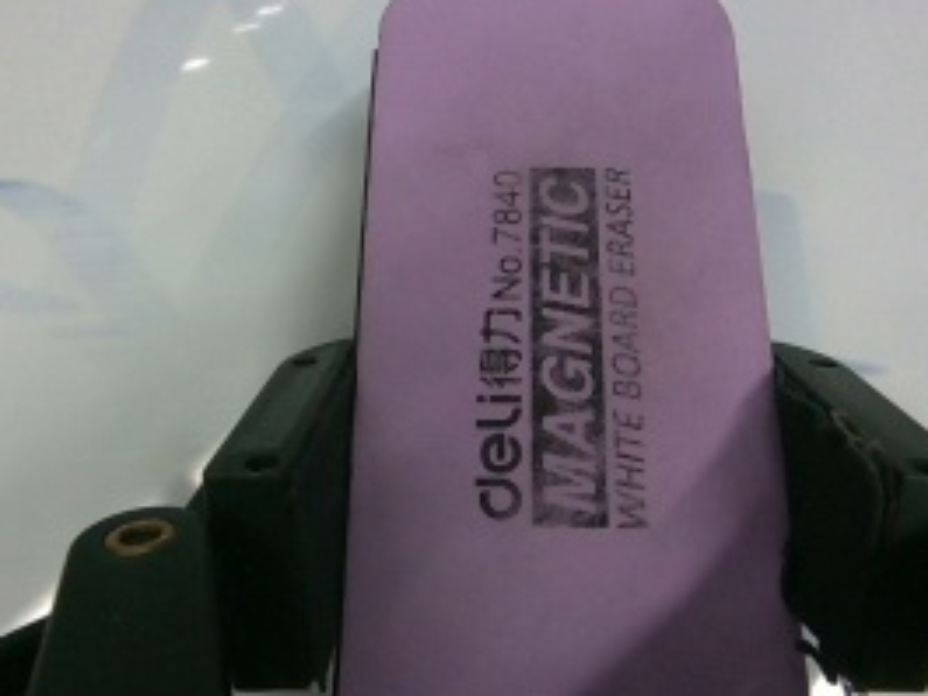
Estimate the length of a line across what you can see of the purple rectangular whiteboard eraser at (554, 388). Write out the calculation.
Actual size ≈ 4.6 cm
Endpoints: (358, 388), (772, 388)
Apparent size = 772 - 358 = 414 px
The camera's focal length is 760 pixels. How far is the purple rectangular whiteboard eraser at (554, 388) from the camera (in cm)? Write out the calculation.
Depth = focal length · actual size / apparent size = 760 · 4.6 / 414 = 8.4 cm
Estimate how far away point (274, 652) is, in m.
0.072
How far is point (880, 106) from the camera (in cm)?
14.1
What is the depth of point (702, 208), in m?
0.091
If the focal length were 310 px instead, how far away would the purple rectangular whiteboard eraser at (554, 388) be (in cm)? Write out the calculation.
Depth = focal length · actual size / apparent size = 310 · 4.6 / 414 = 3.4 cm
